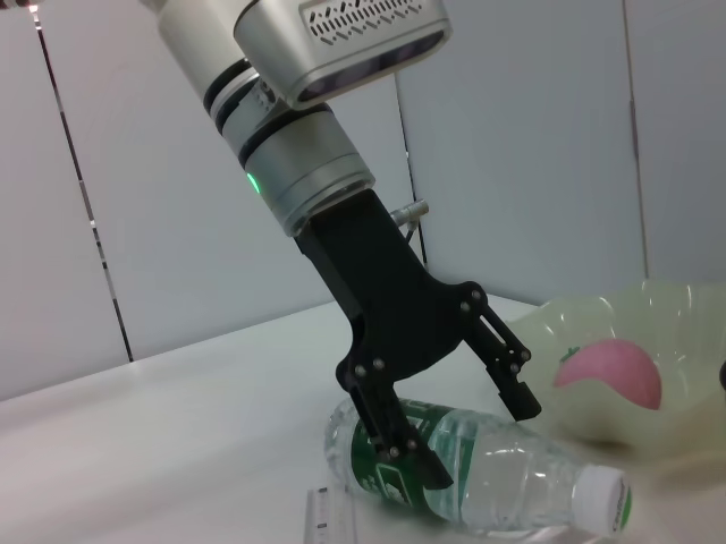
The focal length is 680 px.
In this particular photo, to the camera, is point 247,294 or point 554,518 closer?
point 554,518

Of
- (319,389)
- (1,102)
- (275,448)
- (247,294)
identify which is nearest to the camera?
(275,448)

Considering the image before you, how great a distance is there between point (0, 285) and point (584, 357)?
0.604 meters

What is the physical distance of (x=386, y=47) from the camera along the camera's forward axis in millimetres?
277

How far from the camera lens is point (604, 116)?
59.4cm

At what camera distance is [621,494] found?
1.035 ft

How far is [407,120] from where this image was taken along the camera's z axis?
0.899m

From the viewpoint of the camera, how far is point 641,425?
389 millimetres

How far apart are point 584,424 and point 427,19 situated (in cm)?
26.6

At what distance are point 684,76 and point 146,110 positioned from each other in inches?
21.76

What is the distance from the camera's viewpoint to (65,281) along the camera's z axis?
2.504 ft

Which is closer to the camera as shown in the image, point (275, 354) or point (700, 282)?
point (700, 282)

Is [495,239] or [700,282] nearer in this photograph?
[700,282]

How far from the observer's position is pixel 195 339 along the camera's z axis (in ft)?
2.760

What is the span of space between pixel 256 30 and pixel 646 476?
1.065 ft

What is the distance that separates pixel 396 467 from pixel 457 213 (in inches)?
20.18

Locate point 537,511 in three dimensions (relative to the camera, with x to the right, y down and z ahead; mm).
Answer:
(78, 112, 324)

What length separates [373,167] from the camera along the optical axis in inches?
35.57

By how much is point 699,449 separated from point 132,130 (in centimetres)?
64.4

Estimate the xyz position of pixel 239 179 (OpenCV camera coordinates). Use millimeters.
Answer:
(-159, -114, 834)

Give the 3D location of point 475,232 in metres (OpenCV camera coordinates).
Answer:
(0.126, -0.049, 0.824)

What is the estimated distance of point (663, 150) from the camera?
1.796ft

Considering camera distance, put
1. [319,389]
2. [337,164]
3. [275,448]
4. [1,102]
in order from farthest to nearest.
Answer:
[1,102] > [319,389] > [275,448] > [337,164]
